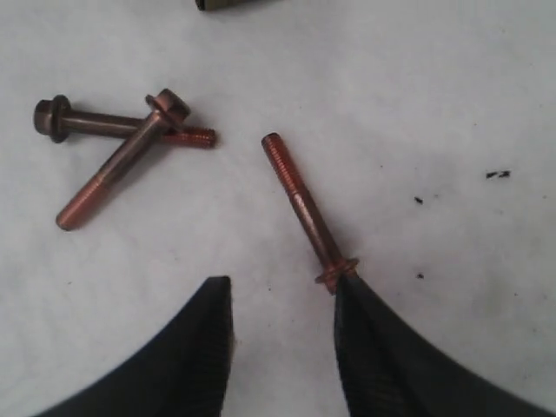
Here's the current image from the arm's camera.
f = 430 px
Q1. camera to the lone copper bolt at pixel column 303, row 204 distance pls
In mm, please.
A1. 194 millimetres

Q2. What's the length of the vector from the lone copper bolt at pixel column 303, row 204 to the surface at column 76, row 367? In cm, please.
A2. 12.5 centimetres

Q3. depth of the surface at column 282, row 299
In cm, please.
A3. 19.9 centimetres

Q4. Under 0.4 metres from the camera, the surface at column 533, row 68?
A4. Yep

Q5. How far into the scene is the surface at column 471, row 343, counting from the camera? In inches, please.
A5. 7.9 inches

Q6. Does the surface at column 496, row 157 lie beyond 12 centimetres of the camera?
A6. Yep

